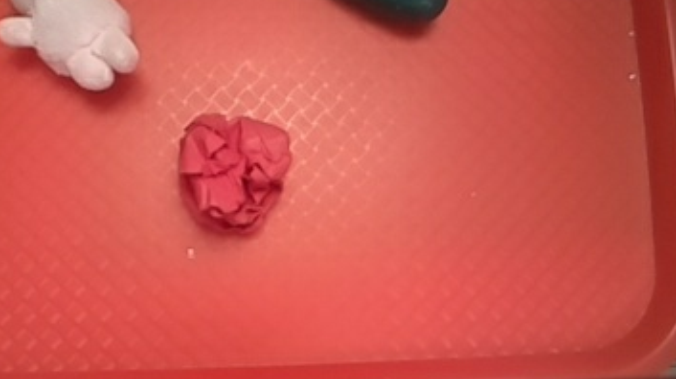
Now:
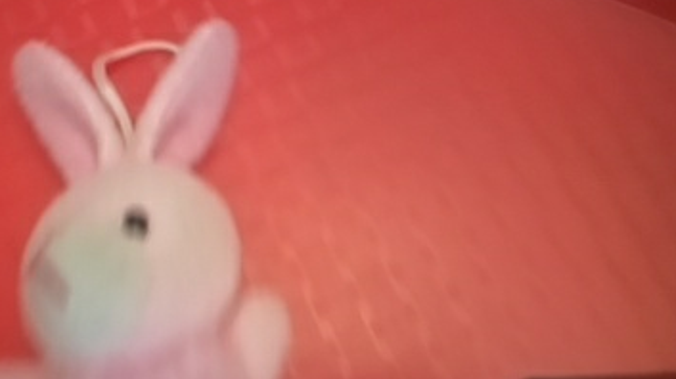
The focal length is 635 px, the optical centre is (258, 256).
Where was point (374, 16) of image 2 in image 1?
out of view
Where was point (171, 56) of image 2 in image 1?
out of view
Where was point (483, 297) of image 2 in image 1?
out of view
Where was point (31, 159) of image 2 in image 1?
out of view
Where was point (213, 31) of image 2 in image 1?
out of view
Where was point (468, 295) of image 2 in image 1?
out of view
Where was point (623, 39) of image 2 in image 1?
out of view
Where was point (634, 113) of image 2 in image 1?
out of view
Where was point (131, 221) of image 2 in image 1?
out of view
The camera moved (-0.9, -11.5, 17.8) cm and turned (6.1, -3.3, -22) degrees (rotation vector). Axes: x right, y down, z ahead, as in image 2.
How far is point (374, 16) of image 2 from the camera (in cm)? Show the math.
In image 1: out of view, so can't triangulate
Estimated depth: about 12.8 cm
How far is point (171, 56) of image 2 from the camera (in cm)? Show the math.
In image 1: out of view, so can't triangulate
Estimated depth: about 12.6 cm
